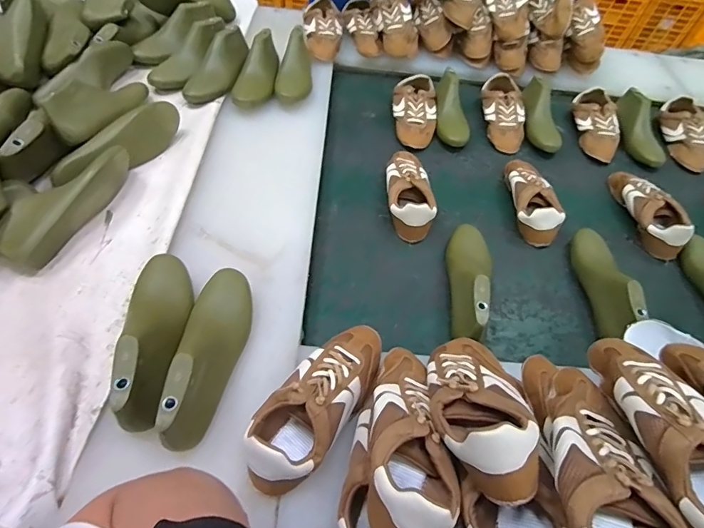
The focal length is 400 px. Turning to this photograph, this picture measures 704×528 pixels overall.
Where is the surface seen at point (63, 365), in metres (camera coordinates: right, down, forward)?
(-0.379, 0.133, 0.528)

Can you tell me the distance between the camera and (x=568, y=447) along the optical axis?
394 mm

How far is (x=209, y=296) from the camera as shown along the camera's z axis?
1.901 ft

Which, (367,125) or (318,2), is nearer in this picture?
(367,125)

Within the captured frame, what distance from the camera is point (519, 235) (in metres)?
0.841

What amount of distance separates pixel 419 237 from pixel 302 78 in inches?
19.64

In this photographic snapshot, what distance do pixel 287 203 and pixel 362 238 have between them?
0.516 feet

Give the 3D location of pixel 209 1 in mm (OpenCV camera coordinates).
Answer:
(-377, -694, 1067)

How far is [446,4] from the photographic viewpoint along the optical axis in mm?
1085

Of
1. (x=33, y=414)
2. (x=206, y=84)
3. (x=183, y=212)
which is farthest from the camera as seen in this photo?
(x=206, y=84)

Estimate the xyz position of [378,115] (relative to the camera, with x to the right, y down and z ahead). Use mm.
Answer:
(66, -377, 1027)

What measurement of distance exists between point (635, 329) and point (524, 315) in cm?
16.4

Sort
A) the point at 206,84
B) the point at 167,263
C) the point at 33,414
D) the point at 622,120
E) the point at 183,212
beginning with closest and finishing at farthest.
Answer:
the point at 33,414 < the point at 167,263 < the point at 183,212 < the point at 206,84 < the point at 622,120

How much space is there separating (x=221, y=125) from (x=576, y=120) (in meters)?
0.903

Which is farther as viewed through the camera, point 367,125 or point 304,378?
point 367,125

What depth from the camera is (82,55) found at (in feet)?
2.753

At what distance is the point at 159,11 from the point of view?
1.004 m

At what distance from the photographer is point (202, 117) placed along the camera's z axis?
87.5 centimetres

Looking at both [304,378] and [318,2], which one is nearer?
[304,378]

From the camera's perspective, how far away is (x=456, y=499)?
406 millimetres

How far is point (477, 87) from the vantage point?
109.8cm

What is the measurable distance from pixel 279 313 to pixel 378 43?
33.72 inches

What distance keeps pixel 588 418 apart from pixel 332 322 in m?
0.383
